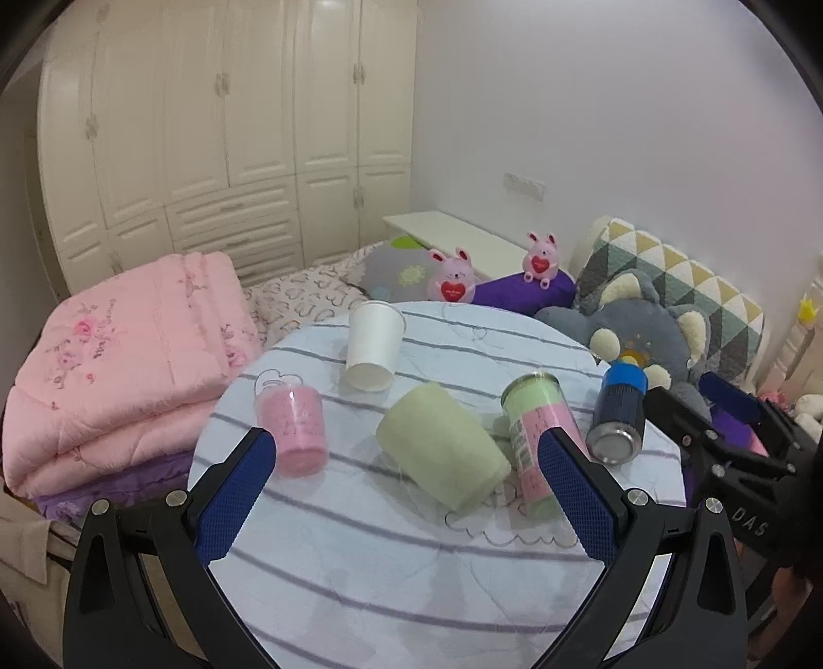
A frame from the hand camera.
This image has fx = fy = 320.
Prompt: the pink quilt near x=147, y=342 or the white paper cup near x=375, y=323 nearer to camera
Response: white paper cup

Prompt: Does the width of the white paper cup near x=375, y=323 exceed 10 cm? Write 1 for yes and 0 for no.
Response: 0

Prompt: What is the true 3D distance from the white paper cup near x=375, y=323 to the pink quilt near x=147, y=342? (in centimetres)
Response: 72.8

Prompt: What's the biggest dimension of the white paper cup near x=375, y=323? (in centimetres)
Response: 10.4

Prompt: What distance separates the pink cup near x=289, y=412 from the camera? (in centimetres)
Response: 26.0

